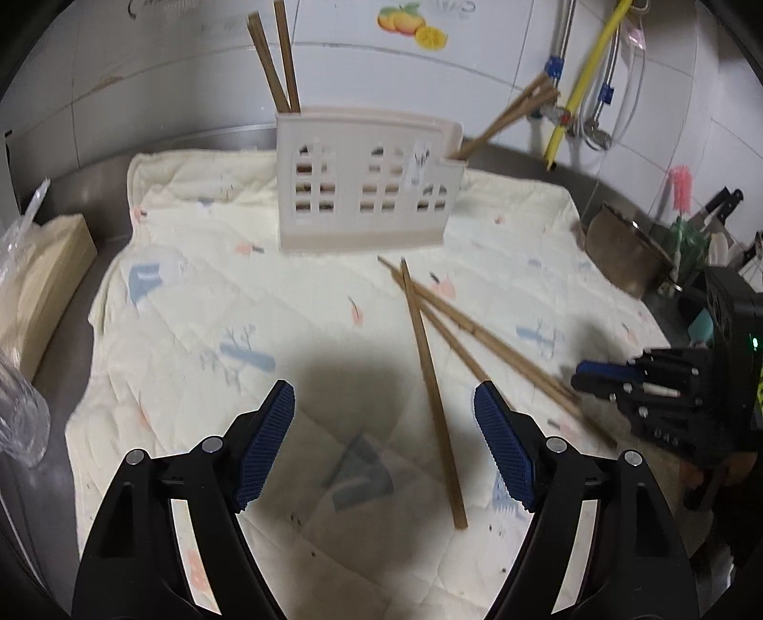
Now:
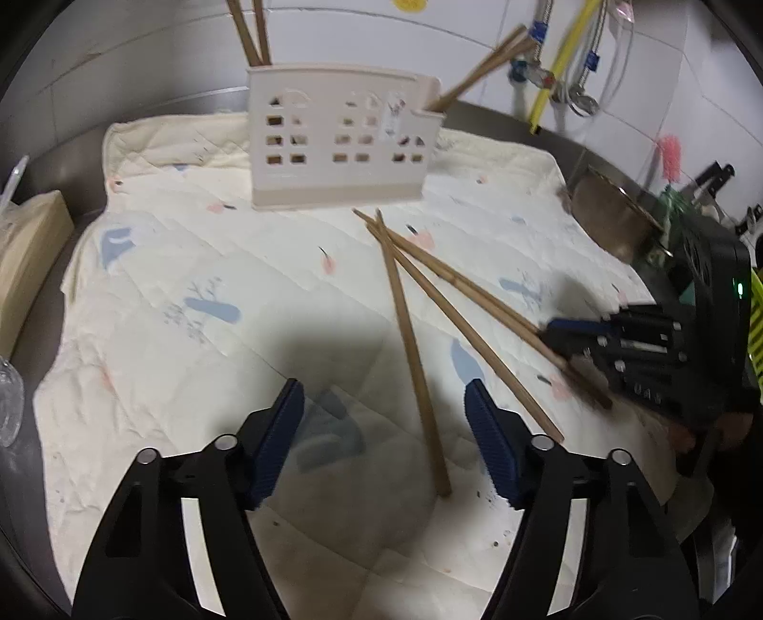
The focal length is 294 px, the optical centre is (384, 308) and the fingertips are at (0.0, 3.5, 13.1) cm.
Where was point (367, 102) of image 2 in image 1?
[393, 153]
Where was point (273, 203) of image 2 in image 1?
[301, 247]
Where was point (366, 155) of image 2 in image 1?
[392, 204]
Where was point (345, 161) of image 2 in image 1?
[371, 210]
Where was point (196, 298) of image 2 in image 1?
[231, 344]
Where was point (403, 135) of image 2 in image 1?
[427, 184]
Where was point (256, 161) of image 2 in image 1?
[285, 207]
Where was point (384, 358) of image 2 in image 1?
[409, 407]
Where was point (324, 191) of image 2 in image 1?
[351, 238]
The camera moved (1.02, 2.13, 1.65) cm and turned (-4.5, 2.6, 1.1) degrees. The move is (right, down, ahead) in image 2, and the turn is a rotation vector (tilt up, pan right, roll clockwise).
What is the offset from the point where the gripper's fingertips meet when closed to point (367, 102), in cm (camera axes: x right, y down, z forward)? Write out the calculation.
Match in image 1: (393, 153)
Lens distortion: too large to triangulate
Estimated depth ~ 20.9 cm
Right of the camera ~ -1.4 cm
Down from the camera ~ -17.8 cm
Offset = (right, down, depth) - fingertips = (-1.4, -17.8, 20.9) - (0.0, 3.5, 13.1) = (-1.4, -21.3, 7.8) cm
Would the fingertips close on that exact spot? no
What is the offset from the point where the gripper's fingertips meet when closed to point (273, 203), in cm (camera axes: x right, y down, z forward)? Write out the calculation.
Match in image 1: (301, 247)
Lens distortion: too large to triangulate
Estimated depth ~ 26.2 cm
Right of the camera ~ -10.8 cm
Down from the camera ~ -10.3 cm
Offset = (right, down, depth) - fingertips = (-10.8, -10.3, 26.2) - (0.0, 3.5, 13.1) = (-10.8, -13.8, 13.1) cm
Would the fingertips close on that exact spot? no
